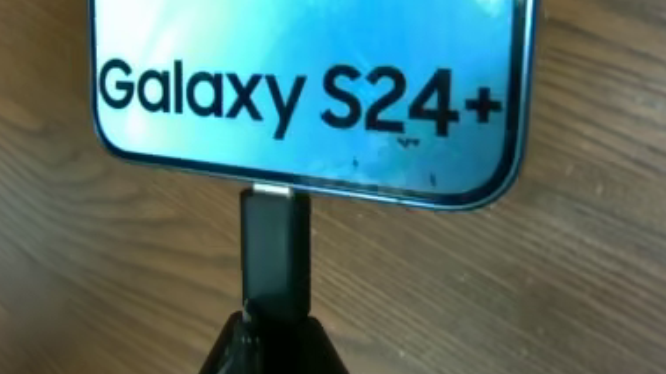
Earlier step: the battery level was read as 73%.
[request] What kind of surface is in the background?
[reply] A brown wood-grain surface
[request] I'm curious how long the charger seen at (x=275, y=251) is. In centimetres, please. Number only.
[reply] 2.0
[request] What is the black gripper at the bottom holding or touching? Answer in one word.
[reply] Plug
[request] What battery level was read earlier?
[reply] 73%
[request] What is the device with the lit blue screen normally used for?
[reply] It is used for making calls, sending messages and running apps.
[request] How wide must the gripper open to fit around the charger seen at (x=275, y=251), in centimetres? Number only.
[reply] 1.1
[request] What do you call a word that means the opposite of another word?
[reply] An antonym
